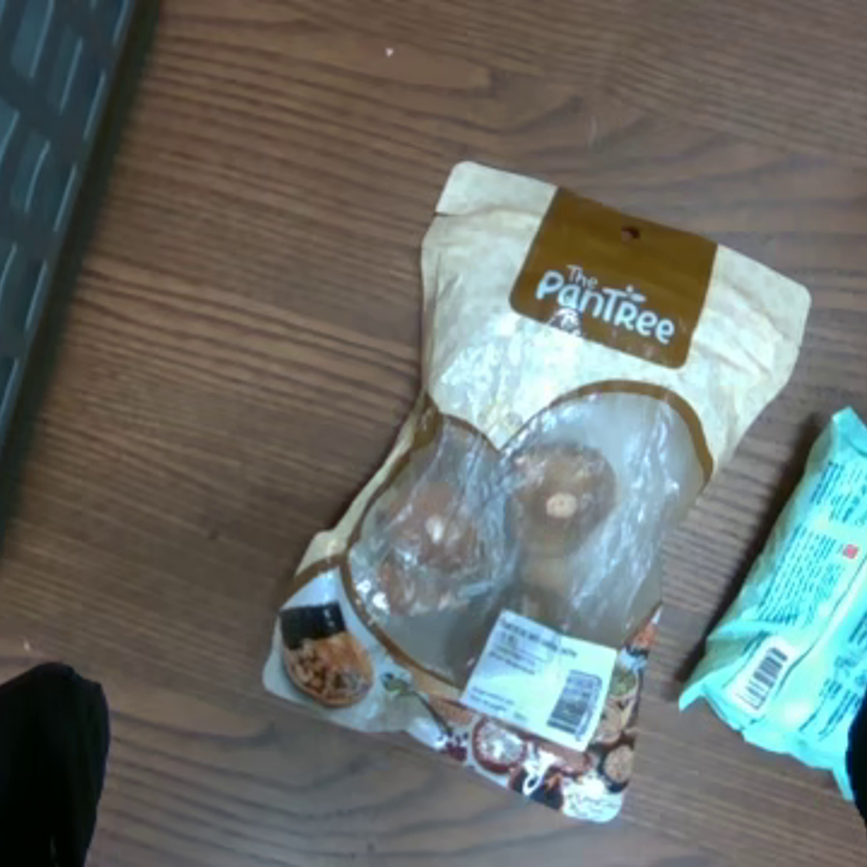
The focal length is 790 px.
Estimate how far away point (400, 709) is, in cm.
28.6
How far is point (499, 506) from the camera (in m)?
0.285
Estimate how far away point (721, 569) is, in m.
0.314
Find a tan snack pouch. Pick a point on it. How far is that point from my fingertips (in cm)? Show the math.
Where the fingertips would meet: pixel (462, 712), depth ≈ 9.5 cm
Tan snack pouch: pixel (470, 612), depth ≈ 28.4 cm
Ahead = object depth - fingertip depth = 28.4 - 9.5 = 18.9 cm
Right of the fingertips ≈ 0.1 cm
Down from the fingertips ≈ 3.0 cm
Total distance = sqrt(ahead^2 + right^2 + down^2) = sqrt(18.9^2 + 0.1^2 + 3.0^2) = 19.1 cm
